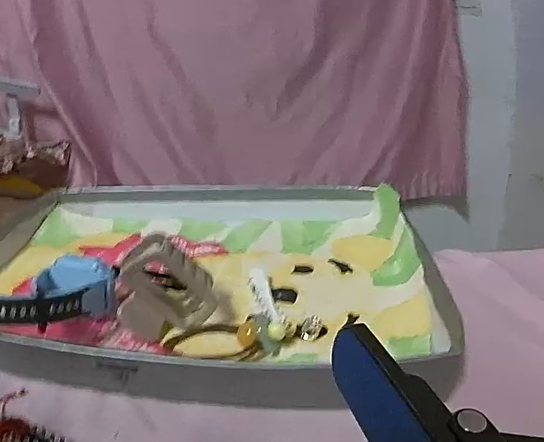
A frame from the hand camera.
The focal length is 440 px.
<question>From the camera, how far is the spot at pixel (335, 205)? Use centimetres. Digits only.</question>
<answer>43.3</answer>
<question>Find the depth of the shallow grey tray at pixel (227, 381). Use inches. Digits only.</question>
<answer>8.2</answer>
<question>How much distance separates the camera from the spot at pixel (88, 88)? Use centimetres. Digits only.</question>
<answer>121.1</answer>
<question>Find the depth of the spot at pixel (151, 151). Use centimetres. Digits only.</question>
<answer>129.7</answer>
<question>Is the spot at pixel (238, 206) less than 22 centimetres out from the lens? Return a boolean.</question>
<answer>false</answer>
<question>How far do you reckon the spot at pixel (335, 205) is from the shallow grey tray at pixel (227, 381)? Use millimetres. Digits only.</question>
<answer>257</answer>
